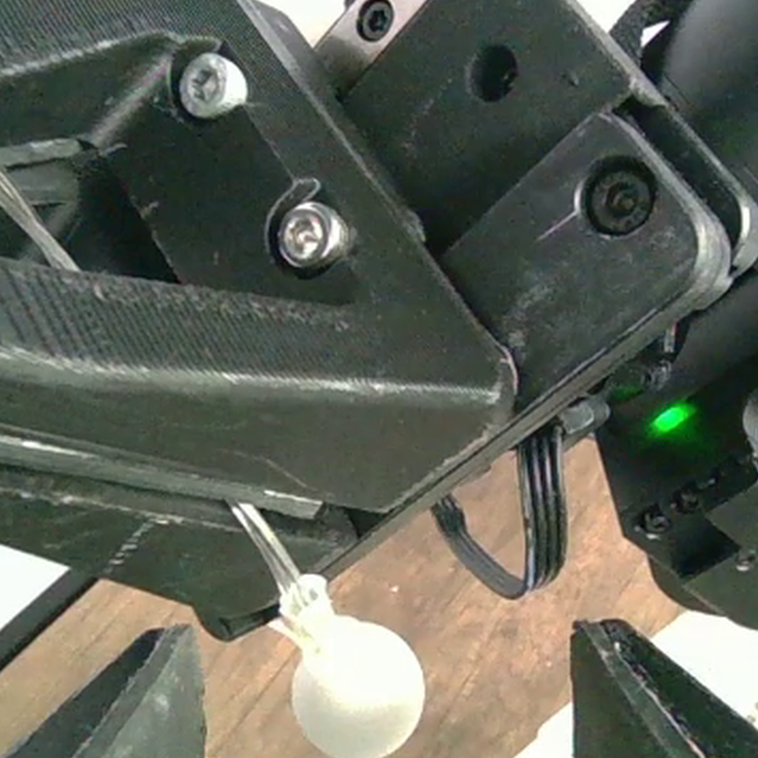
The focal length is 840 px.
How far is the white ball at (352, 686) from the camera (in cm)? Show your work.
Physical size: about 1.5 cm
Edge pixels: (309, 652), (410, 733)
Size in pixels = sqrt((410 - 309)^2 + (733 - 652)^2) = 129 px
Depth = focal length * physical size / size in pixels = 840 * 1.5 / 129 = 9.8 cm
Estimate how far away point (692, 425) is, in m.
0.199
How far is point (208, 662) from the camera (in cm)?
61.9
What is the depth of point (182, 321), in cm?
6.8
